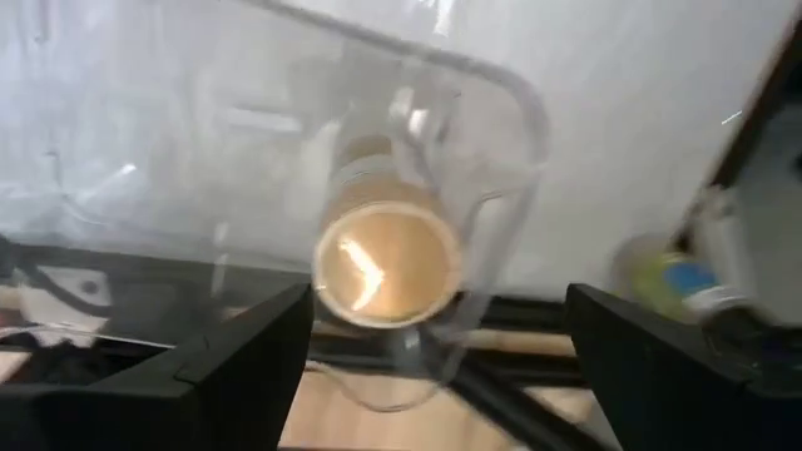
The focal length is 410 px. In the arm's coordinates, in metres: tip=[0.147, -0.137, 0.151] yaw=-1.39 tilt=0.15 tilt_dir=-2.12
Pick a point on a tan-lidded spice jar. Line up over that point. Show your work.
Tan-lidded spice jar: at (385, 256)
Where the gripper would land: (416, 222)
Offset right in the picture ≈ -0.012 m
Offset up in the picture ≈ -0.015 m
Picture right, in the arm's axes = (cos(yaw), sin(yaw)) = (cos(-1.39), sin(-1.39)) = (0.180, -0.984)
Picture up, in the arm's axes = (-sin(yaw), cos(yaw)) = (0.984, 0.180)
Move = offset right × picture right + offset up × picture up = -0.012 × (0.180, -0.984) + (-0.015) × (0.984, 0.180) = (-0.017, 0.009) m
Goal = tip + move = (0.147, -0.137) + (-0.017, 0.009) = (0.130, -0.128) m
Length of the move = √((-0.017)² + 0.009²) = 0.019 m
Lined up before moving (within 0.02 m)? 0.019 < 0.02, so yes
